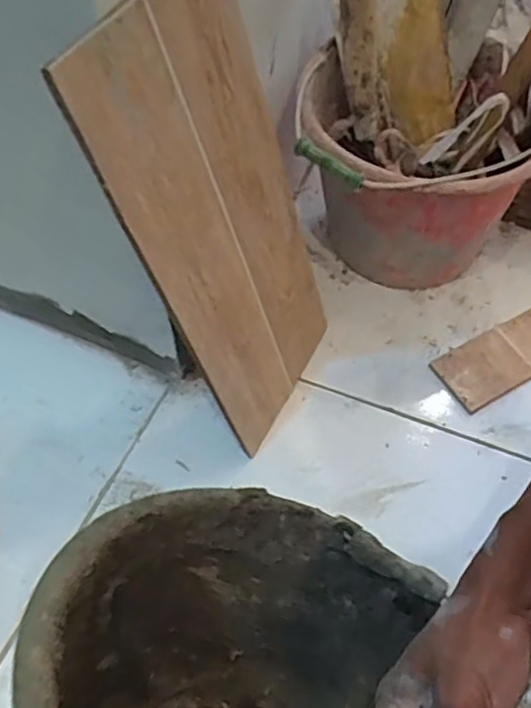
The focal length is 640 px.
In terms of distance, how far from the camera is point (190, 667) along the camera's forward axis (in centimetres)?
49.7

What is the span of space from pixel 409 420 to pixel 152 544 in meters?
0.354

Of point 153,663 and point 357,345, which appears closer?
point 153,663

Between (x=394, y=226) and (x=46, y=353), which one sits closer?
(x=394, y=226)

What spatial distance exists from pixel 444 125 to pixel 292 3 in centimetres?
20.6

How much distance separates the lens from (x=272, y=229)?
1.966ft

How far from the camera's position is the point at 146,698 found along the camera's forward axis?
1.613ft

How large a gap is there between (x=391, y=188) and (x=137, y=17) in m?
0.268

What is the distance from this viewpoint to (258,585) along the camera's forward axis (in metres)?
0.481

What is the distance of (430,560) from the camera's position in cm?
58.2

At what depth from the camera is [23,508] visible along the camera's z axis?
2.099 ft

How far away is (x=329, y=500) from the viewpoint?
630mm

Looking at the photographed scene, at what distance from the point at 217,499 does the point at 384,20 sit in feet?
1.793

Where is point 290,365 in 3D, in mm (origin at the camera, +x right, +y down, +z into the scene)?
(27, 13, 688)

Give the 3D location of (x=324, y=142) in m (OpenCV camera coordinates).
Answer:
(0.060, -0.208, 0.648)

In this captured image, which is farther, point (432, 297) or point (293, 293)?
point (432, 297)

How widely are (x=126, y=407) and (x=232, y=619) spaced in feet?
0.936

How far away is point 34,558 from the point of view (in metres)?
0.612

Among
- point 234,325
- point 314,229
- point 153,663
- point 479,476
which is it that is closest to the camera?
point 153,663

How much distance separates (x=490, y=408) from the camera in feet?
2.237

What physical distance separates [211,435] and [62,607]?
1.163 feet

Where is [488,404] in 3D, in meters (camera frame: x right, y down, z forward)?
(0.246, 0.056, 0.685)

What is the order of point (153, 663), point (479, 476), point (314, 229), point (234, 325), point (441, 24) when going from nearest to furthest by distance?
point (153, 663) < point (234, 325) < point (479, 476) < point (441, 24) < point (314, 229)
